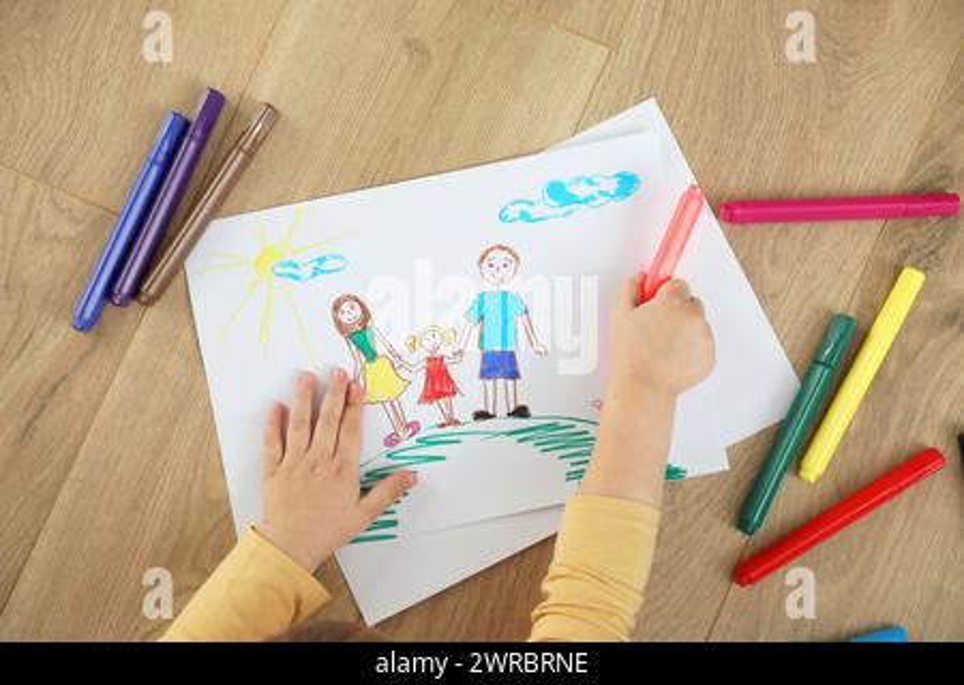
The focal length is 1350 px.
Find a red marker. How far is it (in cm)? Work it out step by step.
Pixel: (840, 516)
Edges: (733, 579), (941, 454)
Size in the image = sqrt((941 - 733)^2 + (579 - 454)^2) = 243 px
Real size: about 14.5 cm
Depth = focal length * real size / size in the image = 1350 * 14.5 / 243 = 80.6 cm
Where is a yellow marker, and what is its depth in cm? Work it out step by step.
Pixel: (862, 375)
Edges: (806, 480), (915, 270)
Size in the image = sqrt((915 - 806)^2 + (480 - 270)^2) = 237 px
Real size: about 14.2 cm
Depth = focal length * real size / size in the image = 1350 * 14.2 / 237 = 80.9 cm
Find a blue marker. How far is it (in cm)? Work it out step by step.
Pixel: (129, 221)
Edges: (80, 330), (178, 114)
Size in the image = sqrt((178 - 80)^2 + (330 - 114)^2) = 237 px
Real size: about 14.1 cm
Depth = focal length * real size / size in the image = 1350 * 14.1 / 237 = 80.3 cm
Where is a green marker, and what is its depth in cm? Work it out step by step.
Pixel: (797, 422)
Edges: (744, 531), (847, 317)
Size in the image = sqrt((847 - 744)^2 + (531 - 317)^2) = 237 px
Real size: about 14.2 cm
Depth = focal length * real size / size in the image = 1350 * 14.2 / 237 = 80.9 cm
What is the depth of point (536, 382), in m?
0.820
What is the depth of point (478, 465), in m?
0.817
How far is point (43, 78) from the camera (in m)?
0.813
